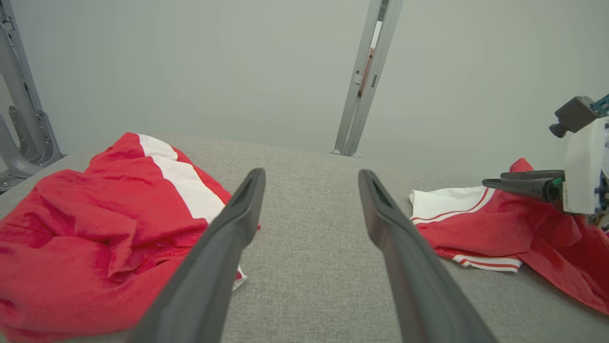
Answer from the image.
what is the distance from camera to the point at column 260, row 147 minus the distance to the point at column 237, row 159
A) 0.060 m
B) 0.030 m
A
From the camera's viewpoint, is the point at column 187, row 173 closer in than the point at column 44, row 216?
A) No
B) Yes
A
Say how far the grey post located at column 364, row 81 is from the point at column 111, row 197.
A) 2.380 m
B) 0.661 m
C) 1.254 m
D) 4.516 m
B
